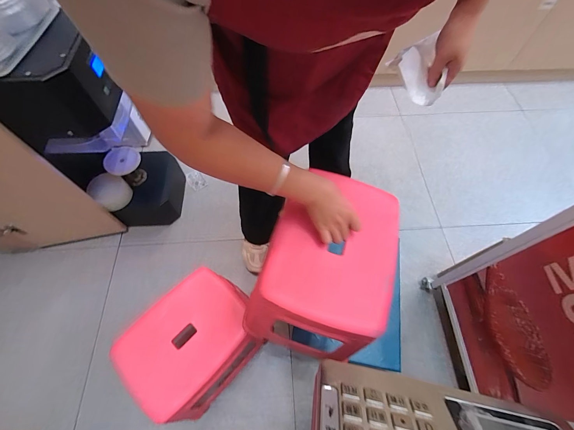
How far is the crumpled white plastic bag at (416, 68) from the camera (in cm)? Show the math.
Endpoints: (389, 66), (440, 30)
Actual size: about 10.6 cm
Size in pixels = sqrt((440 - 389)^2 + (66 - 30)^2) = 62 px
Focal length: about 270 px
Distance = focal length * actual size / size in pixels = 270 * 10.6 / 62 = 46.2 cm
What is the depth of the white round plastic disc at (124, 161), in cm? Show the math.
Endpoints: (103, 161), (140, 161)
Actual size: about 12.2 cm
Size in pixels = 140 - 103 = 37 px
Distance = focal length * actual size / size in pixels = 270 * 12.2 / 37 = 89.0 cm
